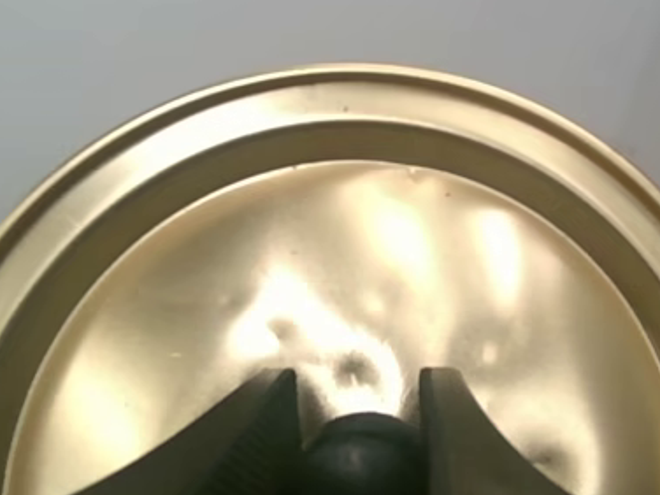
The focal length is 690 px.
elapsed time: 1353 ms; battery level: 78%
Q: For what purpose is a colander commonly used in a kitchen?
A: A colander is commonly used to drain water from foods such as pasta or washed vegetables.
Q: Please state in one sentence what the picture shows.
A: The picture shows a close view of a circular, gold-coloured metal object resting against a plain grey background, with a dark gripper in front of it.
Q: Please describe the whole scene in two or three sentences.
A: A shiny, gold-coloured metallic object with a raised rim fills most of the view, and its dented surface catches bright reflections. Dark gripper parts extend into the frame from the bottom edge. The background is a plain, pale grey surface.
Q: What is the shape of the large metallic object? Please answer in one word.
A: Round
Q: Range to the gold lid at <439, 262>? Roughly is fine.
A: approx. 14 cm
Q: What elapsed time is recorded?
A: The recorded elapsed time is 1353 ms.
